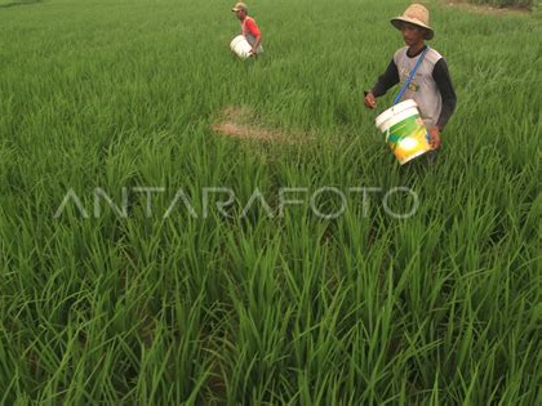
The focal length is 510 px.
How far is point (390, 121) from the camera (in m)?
3.172
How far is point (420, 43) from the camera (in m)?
3.422
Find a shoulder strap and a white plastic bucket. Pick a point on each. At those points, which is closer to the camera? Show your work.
Shoulder strap: at (411, 76), depth ~ 348.5 cm
White plastic bucket: at (404, 130), depth ~ 311.9 cm
Depths: 311.9 < 348.5
Answer: white plastic bucket
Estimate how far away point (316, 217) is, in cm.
305.5
